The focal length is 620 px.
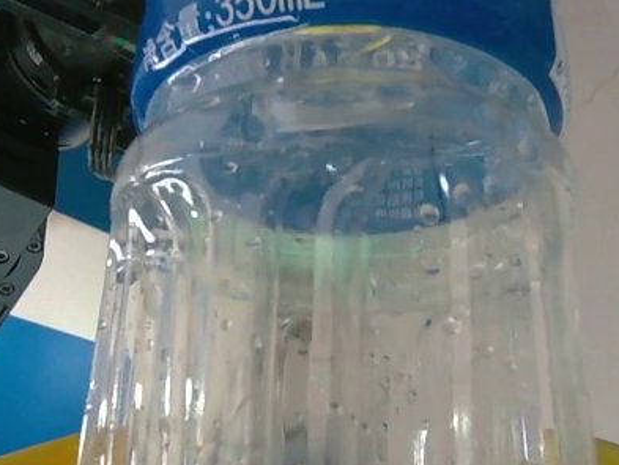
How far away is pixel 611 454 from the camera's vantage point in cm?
8.6

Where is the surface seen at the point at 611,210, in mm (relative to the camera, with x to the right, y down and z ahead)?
(257, -19, 517)

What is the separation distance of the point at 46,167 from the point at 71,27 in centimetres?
9.8

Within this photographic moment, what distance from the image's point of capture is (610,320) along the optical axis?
18.87 inches

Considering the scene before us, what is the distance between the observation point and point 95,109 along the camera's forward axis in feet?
0.684

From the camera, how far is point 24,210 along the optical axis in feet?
0.763

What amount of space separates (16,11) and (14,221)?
0.337 feet

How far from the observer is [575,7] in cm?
64.7

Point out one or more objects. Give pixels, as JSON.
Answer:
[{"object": "clear bottle", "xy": [331, 334]}]

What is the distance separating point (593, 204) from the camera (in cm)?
53.4

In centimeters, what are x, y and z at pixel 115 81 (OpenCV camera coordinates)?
(-6.0, -4.7, 19.5)

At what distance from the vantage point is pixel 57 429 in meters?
0.677

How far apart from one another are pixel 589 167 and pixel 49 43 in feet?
1.611

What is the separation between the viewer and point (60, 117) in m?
0.221
